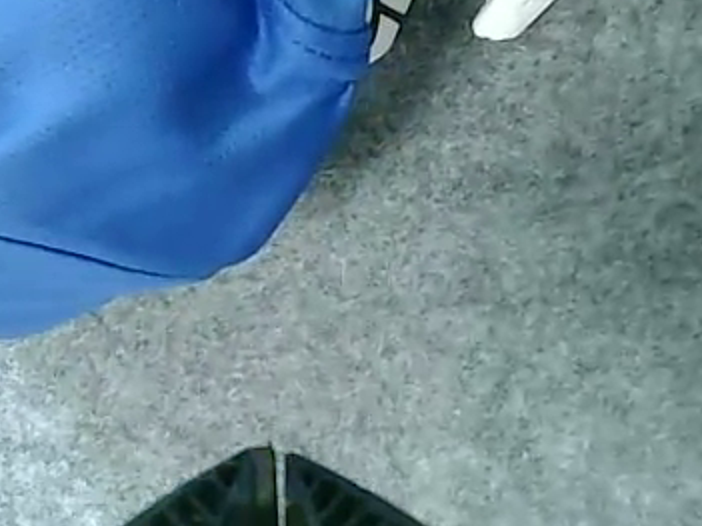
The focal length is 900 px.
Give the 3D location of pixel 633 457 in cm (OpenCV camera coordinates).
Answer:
(6.4, 4.4, 20.6)

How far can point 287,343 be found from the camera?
224 millimetres

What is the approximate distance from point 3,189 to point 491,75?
0.113 m

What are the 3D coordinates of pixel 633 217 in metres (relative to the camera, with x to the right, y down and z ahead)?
(0.063, -0.010, 0.205)

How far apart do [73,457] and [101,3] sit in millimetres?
142

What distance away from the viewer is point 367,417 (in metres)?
0.220

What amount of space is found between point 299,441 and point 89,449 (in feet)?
0.194

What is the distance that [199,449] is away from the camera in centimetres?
23.1

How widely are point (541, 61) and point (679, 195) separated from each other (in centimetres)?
4.3

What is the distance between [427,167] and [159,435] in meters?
0.098

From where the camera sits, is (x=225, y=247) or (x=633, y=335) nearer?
(x=225, y=247)

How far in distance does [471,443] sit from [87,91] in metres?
0.124

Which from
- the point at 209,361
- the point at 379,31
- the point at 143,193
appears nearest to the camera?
the point at 143,193

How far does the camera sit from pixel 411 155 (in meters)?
0.215

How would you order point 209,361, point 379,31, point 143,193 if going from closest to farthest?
point 143,193 < point 379,31 < point 209,361

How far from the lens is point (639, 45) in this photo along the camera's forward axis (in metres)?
0.203

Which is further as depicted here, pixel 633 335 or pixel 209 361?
pixel 209 361

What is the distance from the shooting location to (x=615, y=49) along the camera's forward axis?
0.204m

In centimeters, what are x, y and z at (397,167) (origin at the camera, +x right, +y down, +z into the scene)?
(1.1, -2.3, 21.6)

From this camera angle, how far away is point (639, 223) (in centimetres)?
20.4

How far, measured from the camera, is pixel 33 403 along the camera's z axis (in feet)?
0.791

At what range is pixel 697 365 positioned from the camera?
20.3 cm

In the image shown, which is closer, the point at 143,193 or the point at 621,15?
the point at 143,193
